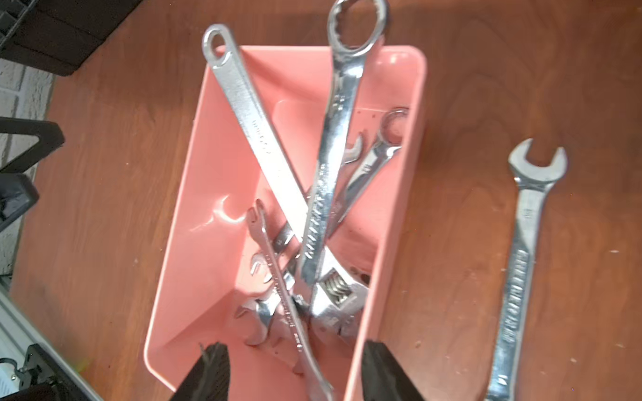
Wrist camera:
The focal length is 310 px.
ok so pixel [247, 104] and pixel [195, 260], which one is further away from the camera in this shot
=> Pixel [195, 260]
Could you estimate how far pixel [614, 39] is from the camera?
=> About 200 mm
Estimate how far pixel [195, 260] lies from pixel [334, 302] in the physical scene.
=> About 119 mm
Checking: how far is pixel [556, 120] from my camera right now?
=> About 210 mm
